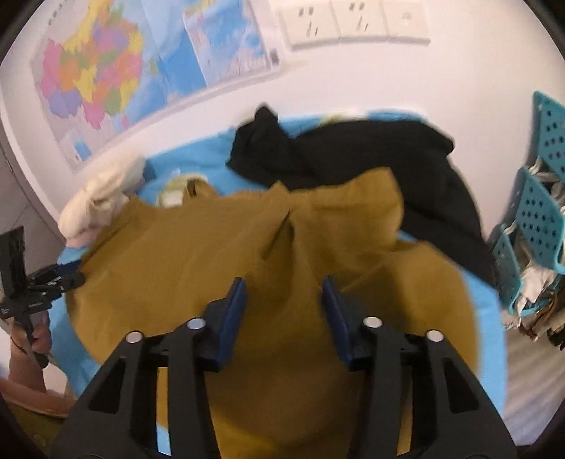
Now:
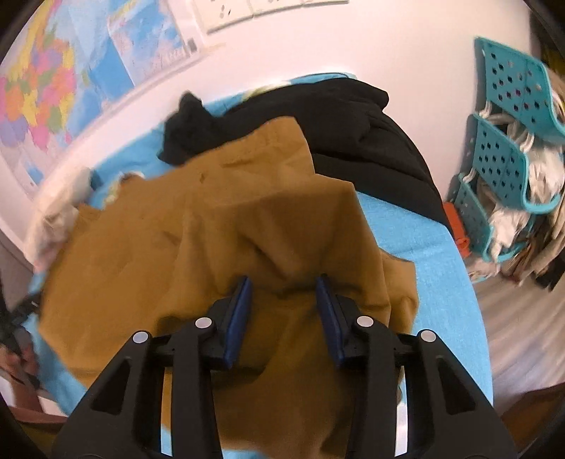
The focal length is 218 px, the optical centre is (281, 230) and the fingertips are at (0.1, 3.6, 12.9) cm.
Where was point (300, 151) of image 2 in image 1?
[395, 208]
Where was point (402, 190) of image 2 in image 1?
[466, 251]
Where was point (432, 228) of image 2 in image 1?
[485, 290]
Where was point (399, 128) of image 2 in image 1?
[467, 186]
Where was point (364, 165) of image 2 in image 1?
[438, 223]
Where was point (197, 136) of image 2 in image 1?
[273, 156]
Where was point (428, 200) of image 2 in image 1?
[485, 262]
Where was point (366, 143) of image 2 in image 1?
[441, 202]
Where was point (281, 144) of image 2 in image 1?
[379, 199]
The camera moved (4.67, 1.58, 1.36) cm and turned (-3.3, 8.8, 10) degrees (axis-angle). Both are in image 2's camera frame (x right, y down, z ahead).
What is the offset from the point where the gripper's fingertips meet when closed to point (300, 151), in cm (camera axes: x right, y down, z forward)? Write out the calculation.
Match in image 1: (395, 208)
Lens distortion: too large to triangulate
Depth ≈ 17.8 cm
Right of the camera ≈ 1.6 cm
Down from the camera ≈ -6.8 cm
Offset = (right, down, depth) - fingertips = (1.6, -6.8, 17.8) - (0.1, 3.6, 12.9) = (1.5, -10.4, 4.9) cm
Between the fingers? no
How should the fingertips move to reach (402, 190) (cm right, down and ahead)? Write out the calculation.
Match in image 1: (466, 251)
Lens distortion: too large to triangulate
Depth ≈ 15.3 cm
Right of the camera ≈ 9.7 cm
Down from the camera ≈ -3.2 cm
Offset = (right, down, depth) - fingertips = (9.7, -3.2, 15.3) - (0.1, 3.6, 12.9) = (9.6, -6.8, 2.4) cm
Between the fingers? no
